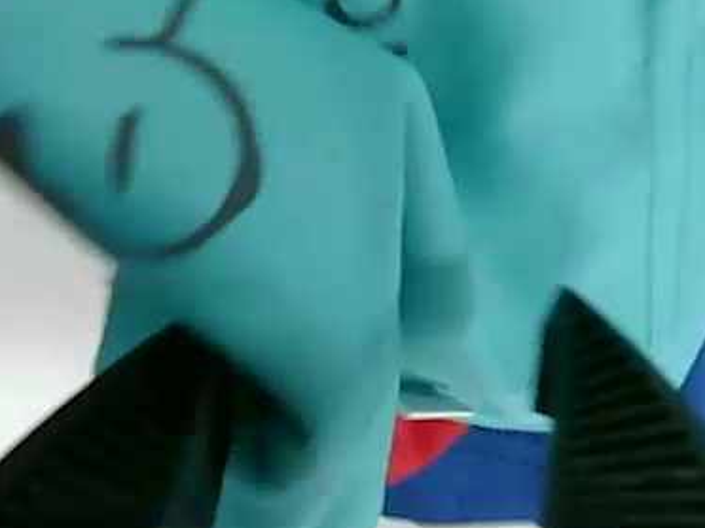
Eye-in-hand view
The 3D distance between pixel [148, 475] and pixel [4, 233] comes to 6.8 inches.
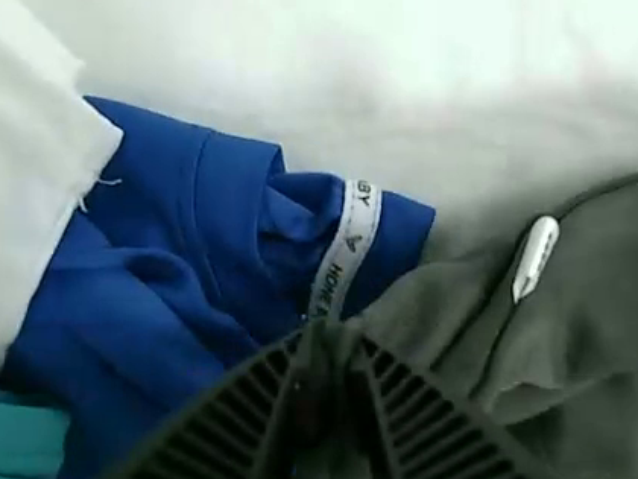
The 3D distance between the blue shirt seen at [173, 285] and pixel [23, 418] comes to 2.2 inches.
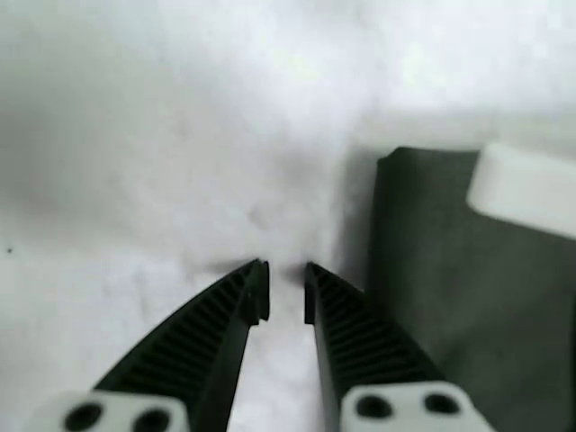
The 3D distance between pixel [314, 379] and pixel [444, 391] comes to 3.1 inches.
